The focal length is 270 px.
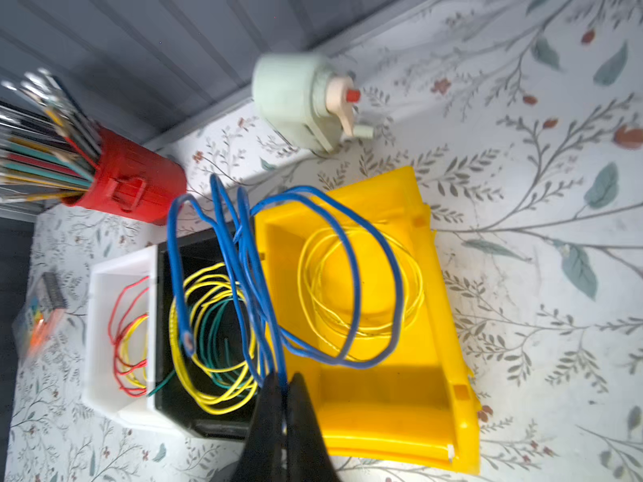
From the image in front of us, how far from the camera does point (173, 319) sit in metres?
0.23

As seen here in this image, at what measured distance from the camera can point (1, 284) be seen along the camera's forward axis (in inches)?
19.20

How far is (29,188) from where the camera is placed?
0.24m

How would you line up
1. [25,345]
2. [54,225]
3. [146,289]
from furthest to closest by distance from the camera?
[54,225], [25,345], [146,289]

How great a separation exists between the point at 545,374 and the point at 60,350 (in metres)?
0.65

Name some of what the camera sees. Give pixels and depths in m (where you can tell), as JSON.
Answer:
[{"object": "blue cable", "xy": [254, 291]}, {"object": "yellow bin", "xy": [395, 400], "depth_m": 0.229}]

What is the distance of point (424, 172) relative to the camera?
0.826ft

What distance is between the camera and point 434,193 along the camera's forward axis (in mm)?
246

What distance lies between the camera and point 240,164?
0.33 m

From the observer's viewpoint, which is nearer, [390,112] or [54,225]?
[390,112]

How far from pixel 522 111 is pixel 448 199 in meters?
0.08

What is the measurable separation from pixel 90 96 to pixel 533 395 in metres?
0.56

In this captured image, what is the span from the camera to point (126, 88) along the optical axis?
1.100 feet

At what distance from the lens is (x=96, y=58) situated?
11.36 inches

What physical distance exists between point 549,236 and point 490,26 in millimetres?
174

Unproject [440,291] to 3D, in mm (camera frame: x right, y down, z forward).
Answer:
(65, 26, 162)

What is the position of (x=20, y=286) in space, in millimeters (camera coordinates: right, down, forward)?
(-666, 95, 517)

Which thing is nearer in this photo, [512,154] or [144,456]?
[512,154]
